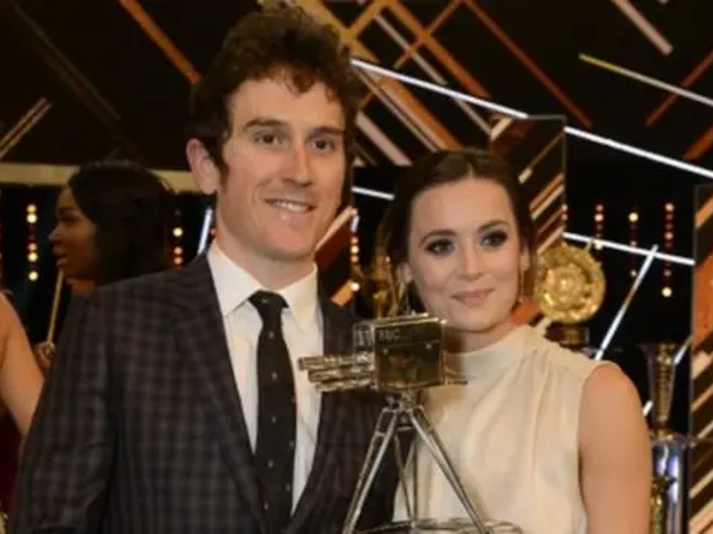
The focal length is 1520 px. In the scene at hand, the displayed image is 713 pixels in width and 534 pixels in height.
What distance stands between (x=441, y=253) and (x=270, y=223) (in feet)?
1.05

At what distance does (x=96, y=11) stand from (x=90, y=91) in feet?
0.83

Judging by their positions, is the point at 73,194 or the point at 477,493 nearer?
the point at 477,493

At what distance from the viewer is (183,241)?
469cm

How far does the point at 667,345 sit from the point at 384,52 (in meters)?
1.42

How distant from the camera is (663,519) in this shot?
3841 mm

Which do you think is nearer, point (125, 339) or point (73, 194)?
point (125, 339)

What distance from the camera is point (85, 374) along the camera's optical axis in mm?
1407

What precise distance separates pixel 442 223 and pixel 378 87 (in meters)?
3.13

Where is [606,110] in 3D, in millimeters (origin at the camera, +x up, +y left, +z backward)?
(493, -788, -4784)

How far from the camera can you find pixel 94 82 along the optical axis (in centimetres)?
462

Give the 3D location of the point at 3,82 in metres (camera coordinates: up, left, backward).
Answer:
(0.55, 1.05, -4.56)

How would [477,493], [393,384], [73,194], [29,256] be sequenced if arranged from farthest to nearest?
[29,256] > [73,194] > [477,493] > [393,384]

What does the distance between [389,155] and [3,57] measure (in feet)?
4.00

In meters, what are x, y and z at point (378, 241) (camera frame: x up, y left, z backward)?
(0.03, -0.03, -1.88)

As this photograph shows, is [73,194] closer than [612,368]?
No

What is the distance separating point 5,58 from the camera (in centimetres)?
455

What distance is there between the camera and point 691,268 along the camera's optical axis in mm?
4920

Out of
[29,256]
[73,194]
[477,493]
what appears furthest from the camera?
[29,256]

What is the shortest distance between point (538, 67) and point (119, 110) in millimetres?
1309

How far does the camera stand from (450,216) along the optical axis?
1.74m

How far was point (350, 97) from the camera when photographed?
1552 mm

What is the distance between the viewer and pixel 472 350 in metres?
1.84
